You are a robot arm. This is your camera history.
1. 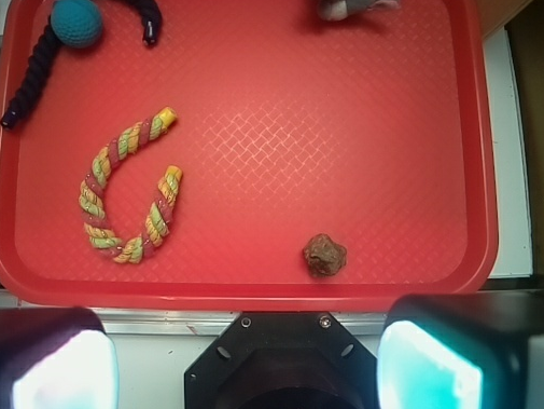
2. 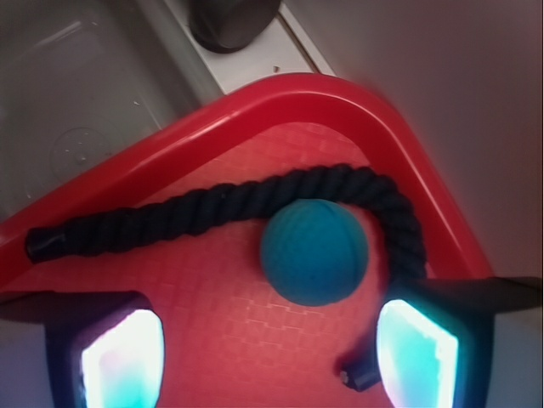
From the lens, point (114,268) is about 4.6 inches away.
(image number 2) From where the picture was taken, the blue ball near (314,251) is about 4.0 inches away.
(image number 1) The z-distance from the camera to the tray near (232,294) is 10.8 inches.
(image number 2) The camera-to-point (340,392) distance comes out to 5.0 inches.
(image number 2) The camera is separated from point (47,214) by 4.0 inches.
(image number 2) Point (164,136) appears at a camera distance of 4.4 inches.
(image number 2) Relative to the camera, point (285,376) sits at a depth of 4.9 inches.
